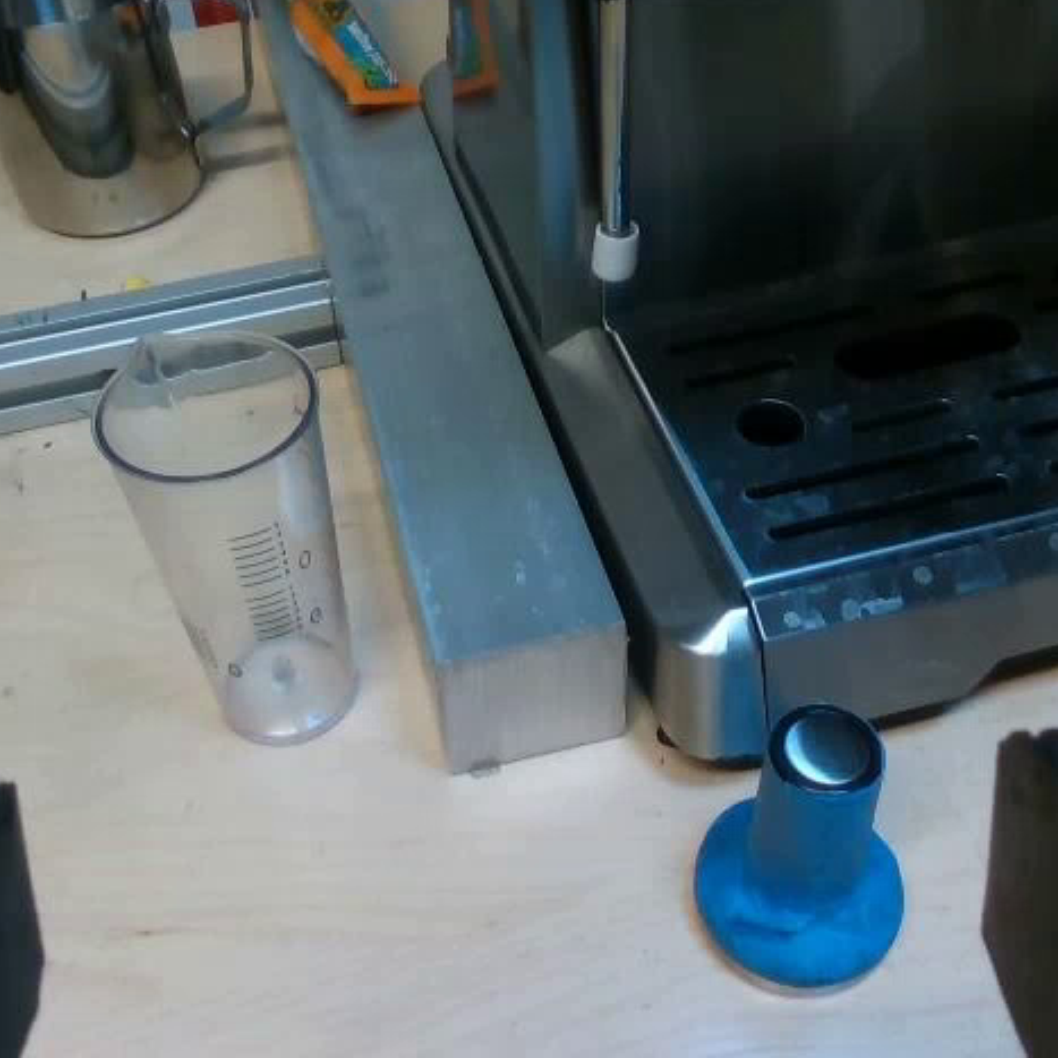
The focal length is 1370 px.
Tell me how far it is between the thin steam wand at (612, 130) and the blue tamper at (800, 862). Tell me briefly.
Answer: Around 19.6 cm, point to point.
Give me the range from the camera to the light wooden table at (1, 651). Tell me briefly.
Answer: Approximately 42.7 cm.
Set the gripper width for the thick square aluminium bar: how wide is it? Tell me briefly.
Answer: Looks like 5.1 cm.
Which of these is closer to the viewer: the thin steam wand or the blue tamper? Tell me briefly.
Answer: The blue tamper.
